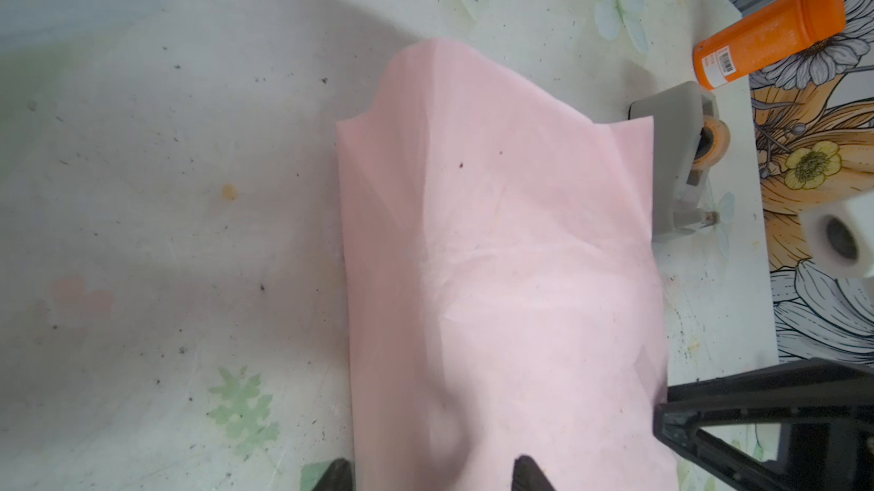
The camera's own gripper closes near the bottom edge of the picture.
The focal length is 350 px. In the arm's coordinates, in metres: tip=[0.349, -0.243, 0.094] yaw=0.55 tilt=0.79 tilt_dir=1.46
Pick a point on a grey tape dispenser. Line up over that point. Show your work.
Grey tape dispenser: pixel (679, 161)
Spot straight below the gripper: (411, 470)
Offset right in the picture ≈ 0.266 m
Offset up in the picture ≈ 0.163 m
Picture right, in the arm's axes = (cos(yaw), sin(yaw)) = (cos(0.55), sin(0.55)) = (0.853, 0.523)
Picture up, in the arm's axes = (-sin(yaw), cos(yaw)) = (-0.523, 0.853)
Move = offset right × picture right + offset up × picture up = 0.266 × (0.853, 0.523) + 0.163 × (-0.523, 0.853) = (0.142, 0.278) m
Goal = tip + move = (0.349, -0.243) + (0.142, 0.278) = (0.491, 0.035) m
Distance to move = √(0.142² + 0.278²) = 0.312 m
Lined up before the move (within 0.02 m)? 0.312 ≥ 0.02, so no
